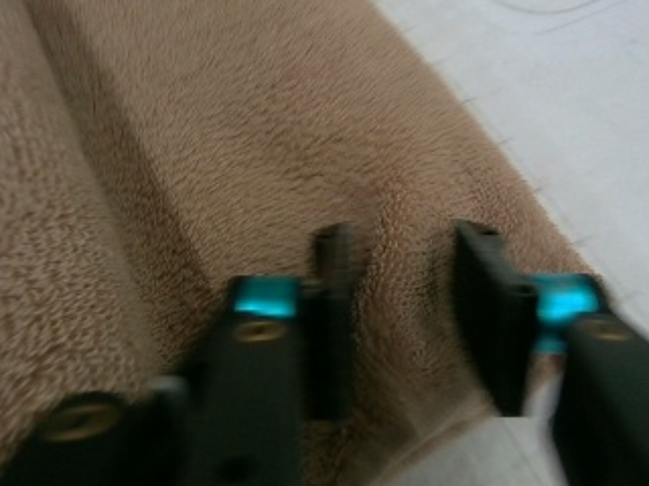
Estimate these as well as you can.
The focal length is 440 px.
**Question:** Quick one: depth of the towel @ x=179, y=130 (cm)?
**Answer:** Around 14.2 cm.

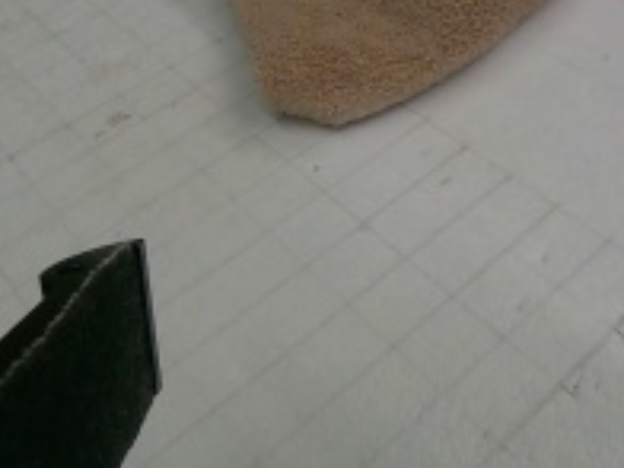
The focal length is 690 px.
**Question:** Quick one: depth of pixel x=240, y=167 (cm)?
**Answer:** Around 24.1 cm.

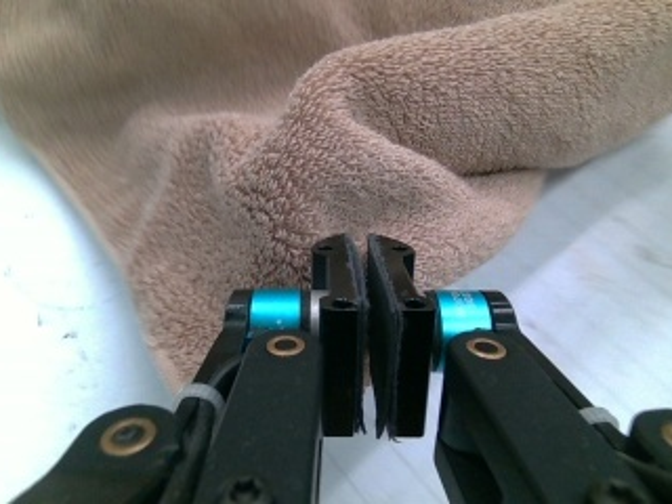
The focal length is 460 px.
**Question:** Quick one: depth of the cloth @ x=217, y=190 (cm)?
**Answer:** Around 15.4 cm.

